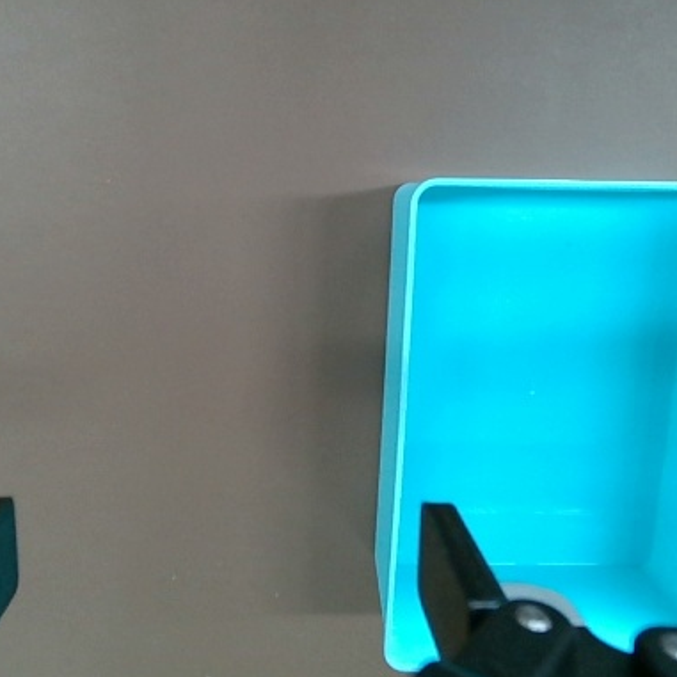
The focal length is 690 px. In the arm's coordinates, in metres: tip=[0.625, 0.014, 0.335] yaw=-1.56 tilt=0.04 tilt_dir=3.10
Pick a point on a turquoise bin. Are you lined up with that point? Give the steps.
Turquoise bin: pixel (594, 336)
Spot straight below the gripper: (250, 276)
Error right in the picture ≈ 0.253 m
Error up in the picture ≈ -0.050 m
Picture right, in the arm's axes = (cos(yaw), sin(yaw)) = (cos(-1.56), sin(-1.56)) = (0.011, -1.000)
Picture up, in the arm's axes = (-sin(yaw), cos(yaw)) = (1.000, 0.011)
Move = error right × picture right + error up × picture up = 0.253 × (0.011, -1.000) + (-0.050) × (1.000, 0.011) = (-0.047, -0.254) m
New position = tip + move = (0.625, 0.014) + (-0.047, -0.254) = (0.578, -0.240) m
Distance to move = √((-0.047)² + (-0.254)²) = 0.258 m
Lined up (within 0.02 m)? 0.258 ≥ 0.02, so no
